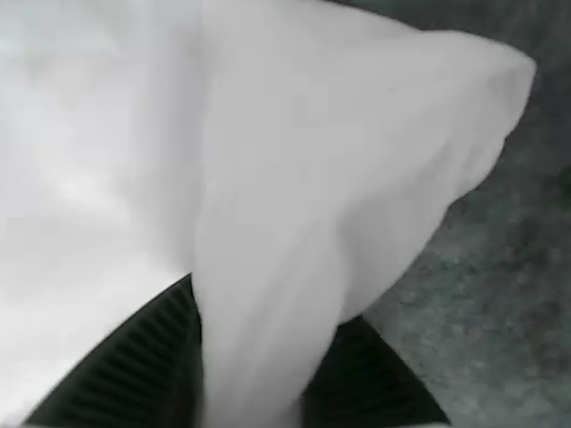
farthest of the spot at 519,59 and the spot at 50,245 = spot at 50,245
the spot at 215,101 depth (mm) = 126
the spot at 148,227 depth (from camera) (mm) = 138
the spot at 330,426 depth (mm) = 82
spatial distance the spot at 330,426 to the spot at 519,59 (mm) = 90
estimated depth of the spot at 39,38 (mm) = 127
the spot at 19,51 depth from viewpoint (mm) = 129
